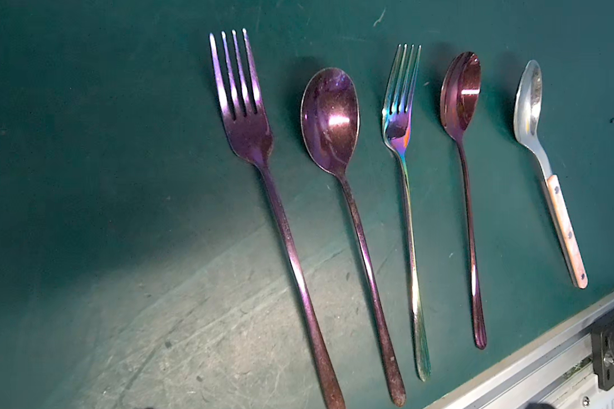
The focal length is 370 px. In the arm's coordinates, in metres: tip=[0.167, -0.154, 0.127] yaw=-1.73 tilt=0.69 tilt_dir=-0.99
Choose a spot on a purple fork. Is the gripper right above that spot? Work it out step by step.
Purple fork: pixel (246, 126)
Going straight down, the gripper lands at: (226, 285)
Offset right in the picture ≈ 0.009 m
Offset up in the picture ≈ 0.077 m
Picture right, in the arm's axes = (cos(yaw), sin(yaw)) = (cos(-1.73), sin(-1.73)) = (-0.159, -0.987)
Picture up, in the arm's axes = (-sin(yaw), cos(yaw)) = (0.987, -0.159)
Move = offset right * picture right + offset up * picture up = 0.009 * (-0.159, -0.987) + 0.077 * (0.987, -0.159) = (0.075, -0.021) m
New position = tip + move = (0.167, -0.154) + (0.075, -0.021) = (0.242, -0.175) m
Length of the move = sqrt(0.075^2 + (-0.021)^2) = 0.078 m
Lined up (within 0.02 m)? 0.078 >= 0.02, so no
